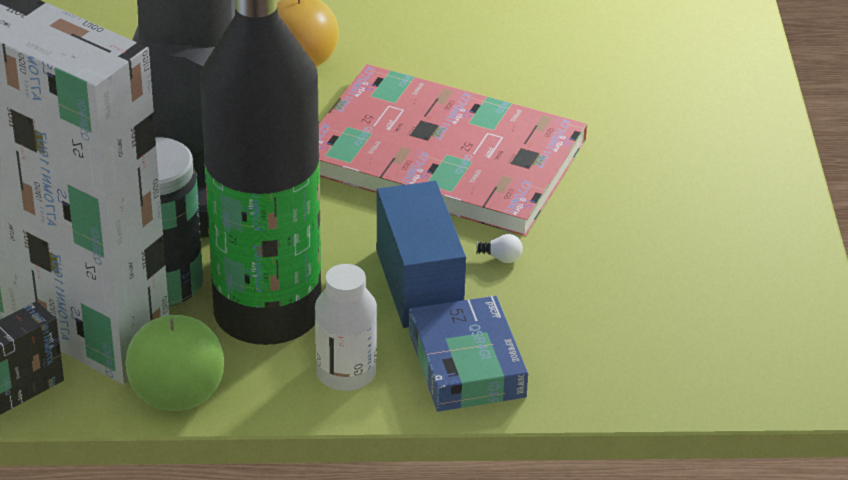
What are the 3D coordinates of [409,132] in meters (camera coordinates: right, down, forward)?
(-0.013, -0.095, 1.919)

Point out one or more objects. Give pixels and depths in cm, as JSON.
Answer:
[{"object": "bulb", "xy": [502, 248], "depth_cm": 180.0}, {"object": "book", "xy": [448, 146], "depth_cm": 190.5}]

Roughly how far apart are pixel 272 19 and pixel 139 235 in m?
0.196

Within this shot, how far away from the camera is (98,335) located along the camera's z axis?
1.678 m

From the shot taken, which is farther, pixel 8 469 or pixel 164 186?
pixel 8 469

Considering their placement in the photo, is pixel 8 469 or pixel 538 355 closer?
pixel 538 355

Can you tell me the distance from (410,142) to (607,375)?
315 mm

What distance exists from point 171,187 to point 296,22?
0.337 metres

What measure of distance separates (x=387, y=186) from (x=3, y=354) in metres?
0.395

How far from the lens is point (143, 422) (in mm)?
1665

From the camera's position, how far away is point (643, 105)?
78.26 inches

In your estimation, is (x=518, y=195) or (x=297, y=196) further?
(x=518, y=195)

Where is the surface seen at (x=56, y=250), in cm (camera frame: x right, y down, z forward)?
(-27.9, 0.8, 164.8)

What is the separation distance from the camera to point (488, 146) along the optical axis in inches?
75.03

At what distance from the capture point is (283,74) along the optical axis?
1.584 metres

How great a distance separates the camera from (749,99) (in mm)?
1998

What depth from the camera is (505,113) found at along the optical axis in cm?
194.3

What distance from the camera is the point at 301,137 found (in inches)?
63.67
